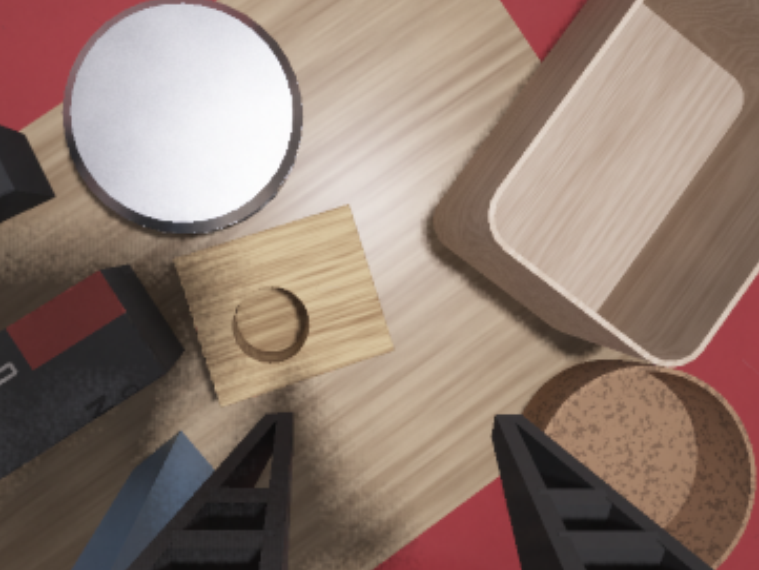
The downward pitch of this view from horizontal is 80°.
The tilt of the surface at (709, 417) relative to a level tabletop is 84°.
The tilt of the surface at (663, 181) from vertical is 90°.
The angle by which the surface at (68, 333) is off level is 0°.
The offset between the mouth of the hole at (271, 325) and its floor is 2.5 centimetres.
